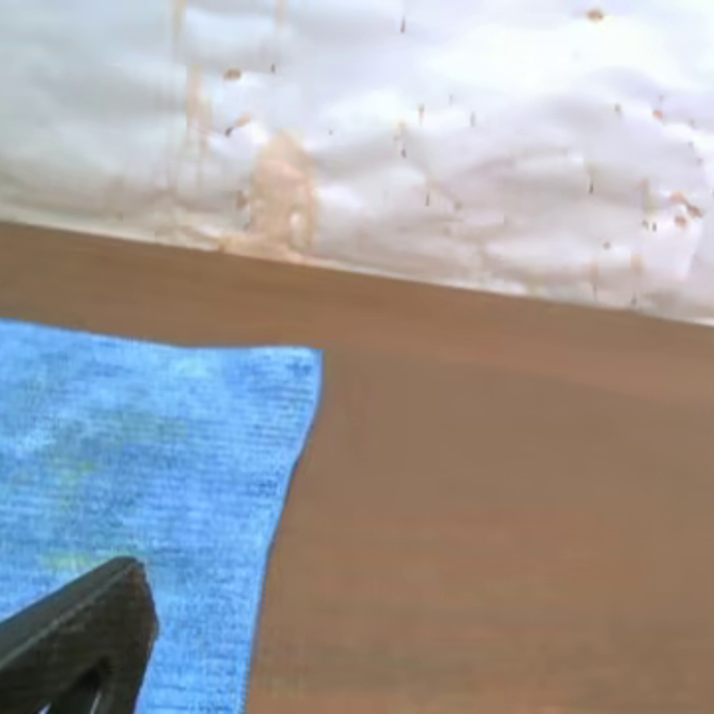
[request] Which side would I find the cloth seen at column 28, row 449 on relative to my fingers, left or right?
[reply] left
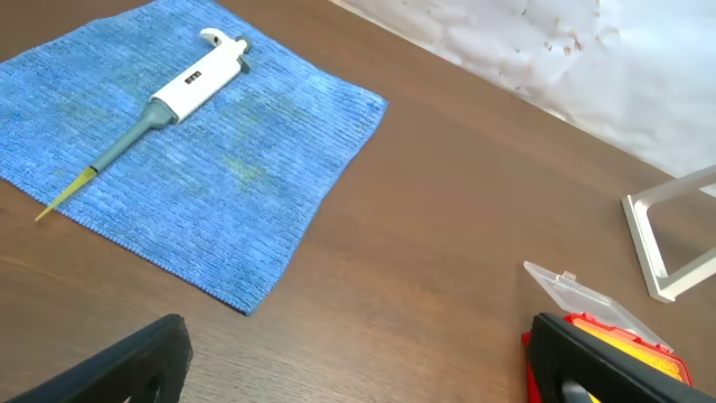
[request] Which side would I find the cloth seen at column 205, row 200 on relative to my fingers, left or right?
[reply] left
